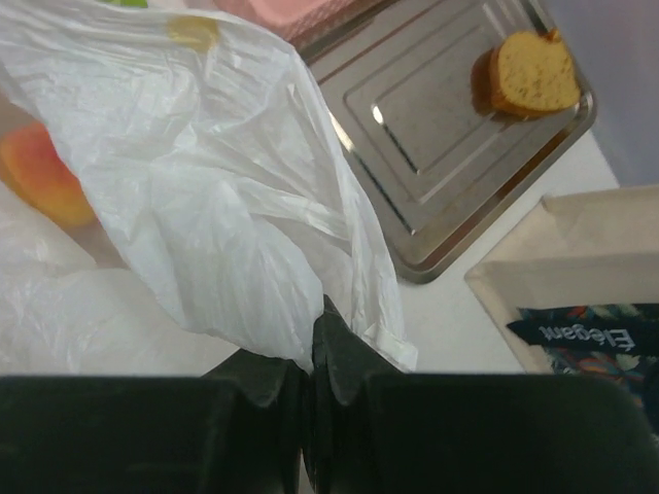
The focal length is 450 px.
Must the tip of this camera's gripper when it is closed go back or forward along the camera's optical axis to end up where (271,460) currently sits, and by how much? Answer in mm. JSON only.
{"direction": "back", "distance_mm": 96}

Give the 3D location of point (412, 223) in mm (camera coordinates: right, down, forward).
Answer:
(82, -23, 445)

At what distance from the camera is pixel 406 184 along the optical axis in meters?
0.446

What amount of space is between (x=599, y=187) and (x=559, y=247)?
0.512 ft

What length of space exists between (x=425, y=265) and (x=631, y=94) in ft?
1.089

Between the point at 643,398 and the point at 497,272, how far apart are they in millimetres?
160

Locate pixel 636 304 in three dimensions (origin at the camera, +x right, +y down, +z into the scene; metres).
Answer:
(0.242, 0.045, 0.356)

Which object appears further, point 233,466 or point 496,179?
point 496,179

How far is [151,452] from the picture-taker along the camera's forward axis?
0.095 ft

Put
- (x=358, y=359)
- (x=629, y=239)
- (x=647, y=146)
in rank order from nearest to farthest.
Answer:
(x=358, y=359) → (x=629, y=239) → (x=647, y=146)

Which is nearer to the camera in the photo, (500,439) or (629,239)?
(500,439)

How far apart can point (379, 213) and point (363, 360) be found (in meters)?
0.351

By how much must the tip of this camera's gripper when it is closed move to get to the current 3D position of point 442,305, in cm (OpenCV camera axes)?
(12.0, 4.0, 30.2)

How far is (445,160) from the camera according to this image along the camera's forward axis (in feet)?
1.525

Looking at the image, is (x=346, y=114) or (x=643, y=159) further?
(x=643, y=159)

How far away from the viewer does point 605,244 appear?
0.414 m

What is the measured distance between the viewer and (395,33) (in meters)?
0.454

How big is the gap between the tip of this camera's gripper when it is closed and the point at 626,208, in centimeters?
39.1

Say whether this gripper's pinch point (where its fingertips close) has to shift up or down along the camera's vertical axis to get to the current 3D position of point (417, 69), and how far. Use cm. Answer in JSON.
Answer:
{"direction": "up", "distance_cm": 20.1}

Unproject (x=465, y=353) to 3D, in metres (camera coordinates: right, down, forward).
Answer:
(0.139, 0.108, 0.459)

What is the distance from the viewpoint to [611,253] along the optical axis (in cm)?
34.6

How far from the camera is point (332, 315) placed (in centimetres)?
11.7

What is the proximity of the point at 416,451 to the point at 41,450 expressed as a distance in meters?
0.025

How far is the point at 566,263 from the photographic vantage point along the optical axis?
1.247 feet

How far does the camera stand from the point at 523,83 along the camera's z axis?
0.480m

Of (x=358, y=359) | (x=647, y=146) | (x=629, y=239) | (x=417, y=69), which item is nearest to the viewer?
(x=358, y=359)

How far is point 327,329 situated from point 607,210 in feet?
1.401
